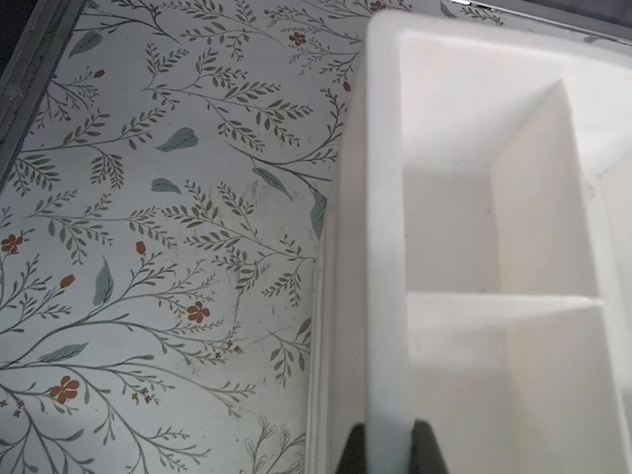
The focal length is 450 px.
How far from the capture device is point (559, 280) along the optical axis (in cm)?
14.7

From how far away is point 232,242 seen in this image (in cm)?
37.0

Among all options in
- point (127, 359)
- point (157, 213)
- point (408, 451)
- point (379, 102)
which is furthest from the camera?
point (157, 213)

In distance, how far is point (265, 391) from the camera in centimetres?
34.2

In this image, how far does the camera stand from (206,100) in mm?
403

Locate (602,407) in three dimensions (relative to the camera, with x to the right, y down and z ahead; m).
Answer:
(0.087, 0.049, 0.128)

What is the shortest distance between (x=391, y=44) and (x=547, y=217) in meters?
0.08

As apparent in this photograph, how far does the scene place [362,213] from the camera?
4.47 inches

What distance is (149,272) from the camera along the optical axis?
0.36 meters

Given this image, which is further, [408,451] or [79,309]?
[79,309]

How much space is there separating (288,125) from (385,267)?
1.044 ft

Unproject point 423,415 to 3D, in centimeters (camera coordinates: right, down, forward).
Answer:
(4.1, 6.2, 16.8)

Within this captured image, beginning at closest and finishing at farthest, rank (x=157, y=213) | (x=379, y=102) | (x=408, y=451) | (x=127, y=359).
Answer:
(x=408, y=451)
(x=379, y=102)
(x=127, y=359)
(x=157, y=213)

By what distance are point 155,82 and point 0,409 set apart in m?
0.25

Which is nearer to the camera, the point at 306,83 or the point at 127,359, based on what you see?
the point at 127,359

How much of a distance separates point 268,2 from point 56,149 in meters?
0.22

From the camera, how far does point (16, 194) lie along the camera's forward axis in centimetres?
37.3

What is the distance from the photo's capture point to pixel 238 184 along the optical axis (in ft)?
1.26

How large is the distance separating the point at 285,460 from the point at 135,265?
171mm

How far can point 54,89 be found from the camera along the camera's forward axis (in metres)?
0.40

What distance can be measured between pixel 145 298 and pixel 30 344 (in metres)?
0.07

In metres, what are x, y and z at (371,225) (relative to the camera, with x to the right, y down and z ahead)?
(0.014, -0.003, 0.104)

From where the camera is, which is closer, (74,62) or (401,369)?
(401,369)
